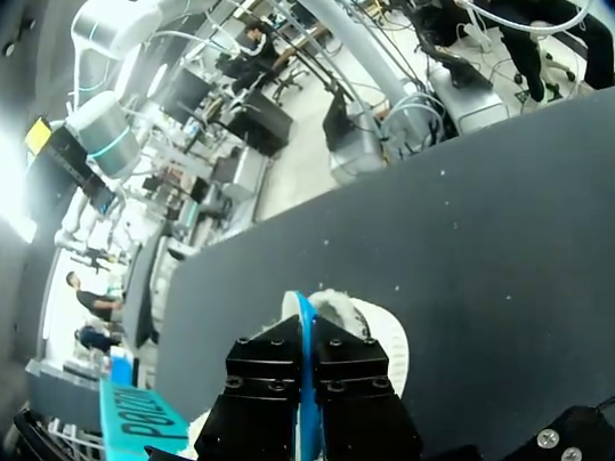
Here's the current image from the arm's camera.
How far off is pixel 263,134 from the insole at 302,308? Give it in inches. roughly 83.2 inches
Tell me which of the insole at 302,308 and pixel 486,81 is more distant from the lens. pixel 486,81
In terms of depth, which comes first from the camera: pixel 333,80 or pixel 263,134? pixel 333,80
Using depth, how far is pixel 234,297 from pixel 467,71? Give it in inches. roughly 37.1 inches
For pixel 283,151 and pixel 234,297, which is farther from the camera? pixel 283,151
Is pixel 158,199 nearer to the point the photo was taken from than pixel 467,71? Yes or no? no
